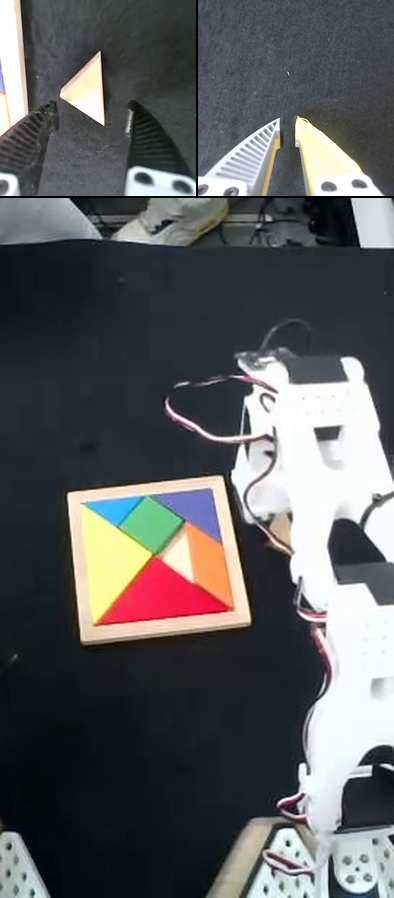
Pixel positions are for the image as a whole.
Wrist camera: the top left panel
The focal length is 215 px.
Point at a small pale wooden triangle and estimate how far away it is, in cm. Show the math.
Pixel: (87, 90)
Edge pixels: (61, 90), (103, 88)
Size in pixels = sqrt((103 - 61)^2 + (90 - 88)^2) = 42 px
Real size ≈ 2.5 cm
Distance = focal length * real size / size in pixels = 215 * 2.5 / 42 = 12.8 cm
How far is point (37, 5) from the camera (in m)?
0.105
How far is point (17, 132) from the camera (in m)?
0.101
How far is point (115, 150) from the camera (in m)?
0.166
